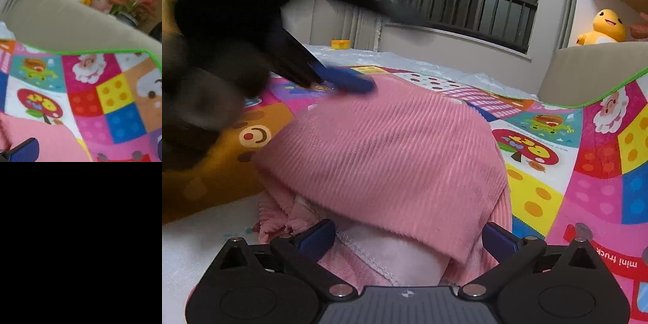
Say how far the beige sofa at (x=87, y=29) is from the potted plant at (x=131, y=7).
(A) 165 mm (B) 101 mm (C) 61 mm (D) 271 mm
D
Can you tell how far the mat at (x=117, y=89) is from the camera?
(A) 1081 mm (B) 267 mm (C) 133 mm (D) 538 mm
D
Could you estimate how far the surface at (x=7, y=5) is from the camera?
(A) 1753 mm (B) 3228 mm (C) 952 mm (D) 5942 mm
A
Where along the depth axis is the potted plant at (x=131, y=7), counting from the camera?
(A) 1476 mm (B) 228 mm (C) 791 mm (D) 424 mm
C
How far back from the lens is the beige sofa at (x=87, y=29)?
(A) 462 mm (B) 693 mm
B
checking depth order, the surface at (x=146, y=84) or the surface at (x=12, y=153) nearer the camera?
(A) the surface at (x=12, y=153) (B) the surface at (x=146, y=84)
A
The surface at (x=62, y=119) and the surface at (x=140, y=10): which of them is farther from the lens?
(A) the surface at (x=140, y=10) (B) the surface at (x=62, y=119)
A
